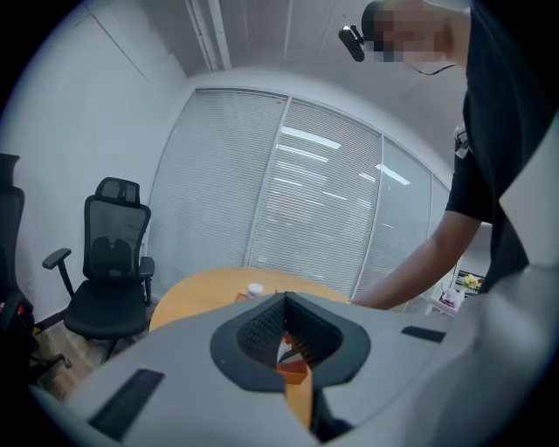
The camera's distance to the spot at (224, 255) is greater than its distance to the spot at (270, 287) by 33.8cm.
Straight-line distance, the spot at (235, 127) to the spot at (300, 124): 59.7cm.
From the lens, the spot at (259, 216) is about 104.6cm away.
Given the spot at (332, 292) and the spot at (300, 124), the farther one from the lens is the spot at (300, 124).
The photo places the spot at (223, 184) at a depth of 101.7cm.
